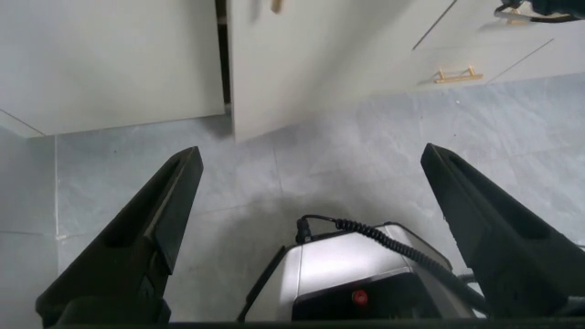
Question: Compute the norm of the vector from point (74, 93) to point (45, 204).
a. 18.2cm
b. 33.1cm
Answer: b

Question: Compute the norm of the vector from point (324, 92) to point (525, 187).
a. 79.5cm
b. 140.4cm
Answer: a

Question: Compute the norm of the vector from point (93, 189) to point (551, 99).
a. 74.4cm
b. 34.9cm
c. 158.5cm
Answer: c

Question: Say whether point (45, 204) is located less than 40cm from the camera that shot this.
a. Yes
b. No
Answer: b

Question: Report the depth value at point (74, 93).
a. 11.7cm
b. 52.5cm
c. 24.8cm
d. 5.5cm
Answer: b

